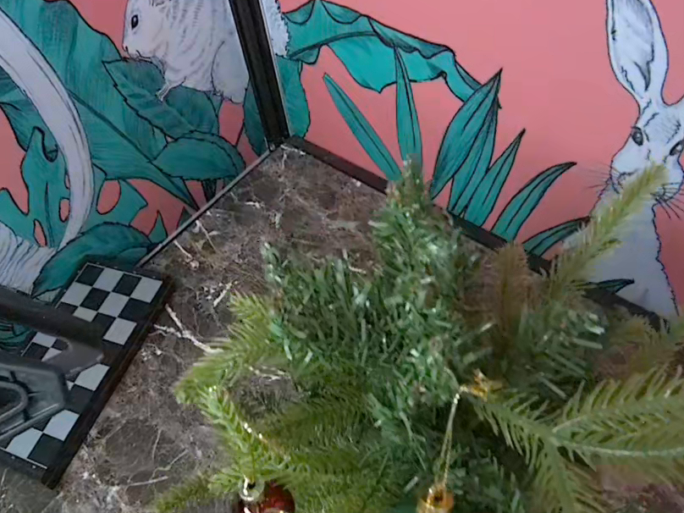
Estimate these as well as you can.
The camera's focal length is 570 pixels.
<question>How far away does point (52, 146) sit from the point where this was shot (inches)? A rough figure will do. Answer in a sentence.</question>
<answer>The distance between the lens and point (52, 146) is 27 inches.</answer>
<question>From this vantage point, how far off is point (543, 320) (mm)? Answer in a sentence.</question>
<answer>In this image, the depth of point (543, 320) is roughly 236 millimeters.</answer>
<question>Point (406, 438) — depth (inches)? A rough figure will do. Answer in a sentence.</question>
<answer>In this image, the depth of point (406, 438) is roughly 8 inches.</answer>
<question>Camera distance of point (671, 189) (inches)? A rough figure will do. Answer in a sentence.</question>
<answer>From the lens, point (671, 189) is about 22 inches away.</answer>
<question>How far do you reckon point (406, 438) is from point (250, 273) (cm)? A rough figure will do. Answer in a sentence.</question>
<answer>The real-world distance between point (406, 438) and point (250, 273) is approximately 57 centimeters.</answer>
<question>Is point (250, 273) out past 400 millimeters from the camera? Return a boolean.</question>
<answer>True</answer>
